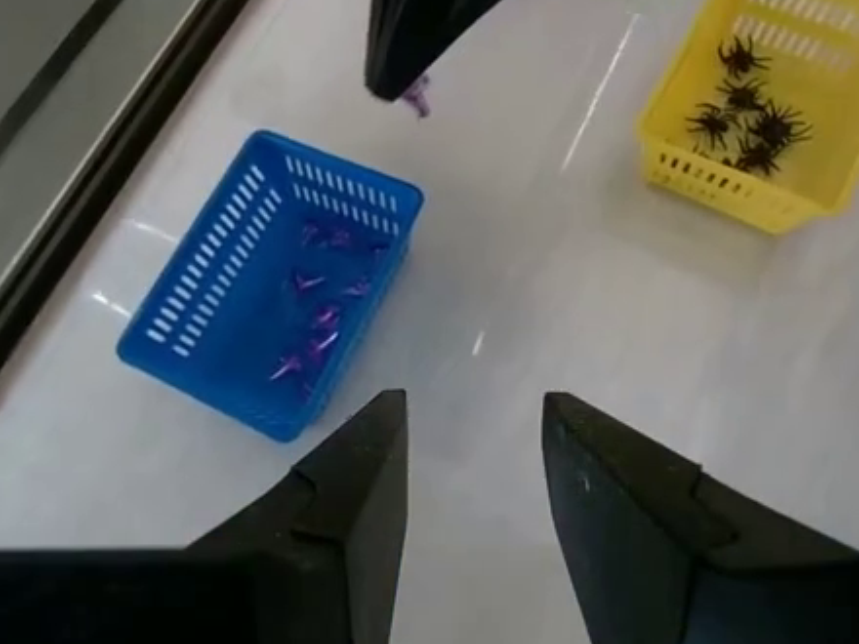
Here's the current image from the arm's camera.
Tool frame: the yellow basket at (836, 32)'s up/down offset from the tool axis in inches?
Nudge it 3.3 inches up.
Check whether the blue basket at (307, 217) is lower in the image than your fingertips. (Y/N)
N.
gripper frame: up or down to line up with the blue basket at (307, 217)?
In the gripper frame, pointing straight at the blue basket at (307, 217) requires the gripper to move down.
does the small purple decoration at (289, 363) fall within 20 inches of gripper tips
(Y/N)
Y
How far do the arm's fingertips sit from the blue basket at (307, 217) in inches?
About 12.5 inches from the blue basket at (307, 217).
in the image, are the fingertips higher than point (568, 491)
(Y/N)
Y.
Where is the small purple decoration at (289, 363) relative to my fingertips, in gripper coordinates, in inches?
It's 3.5 inches left, 4.1 inches down and 9.7 inches forward.
